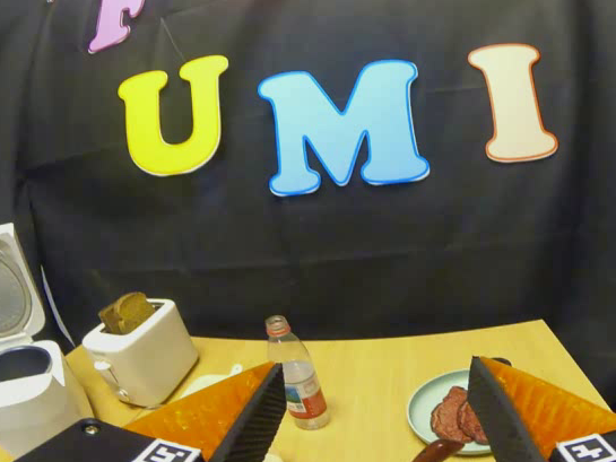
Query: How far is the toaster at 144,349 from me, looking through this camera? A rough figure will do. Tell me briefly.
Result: The distance between the lens and the toaster at 144,349 is 0.55 m.
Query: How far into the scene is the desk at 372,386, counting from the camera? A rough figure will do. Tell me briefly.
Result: In camera coordinates, the desk at 372,386 has a depth of 0.55 m.
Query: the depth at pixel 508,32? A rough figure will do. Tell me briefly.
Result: The depth of pixel 508,32 is 0.61 m.
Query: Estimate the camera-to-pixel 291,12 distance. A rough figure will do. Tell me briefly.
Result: The estimated depth of pixel 291,12 from the camera is 0.71 m.
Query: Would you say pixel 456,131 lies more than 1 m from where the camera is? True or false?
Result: False.
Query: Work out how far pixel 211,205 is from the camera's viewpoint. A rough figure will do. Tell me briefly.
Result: From the lens, pixel 211,205 is about 0.84 m away.
